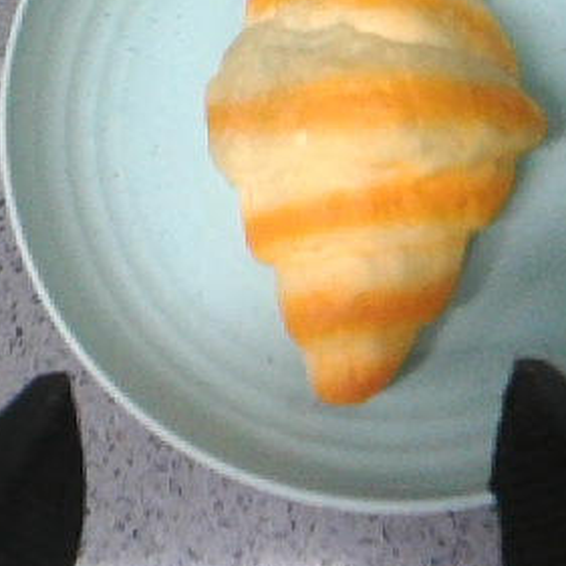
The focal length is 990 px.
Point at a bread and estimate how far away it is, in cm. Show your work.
Pixel: (367, 107)
Opposite edges: (218, 166), (508, 39)
Span in pixels = √((508 - 218)² + (166 - 39)²) = 317 px
Actual span ≈ 7.7 cm
Distance = focal length × actual span / span in pixels = 990 × 7.7 / 317 = 24.0 cm
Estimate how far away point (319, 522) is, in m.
0.253
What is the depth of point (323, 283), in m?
0.234
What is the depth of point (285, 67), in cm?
23.4
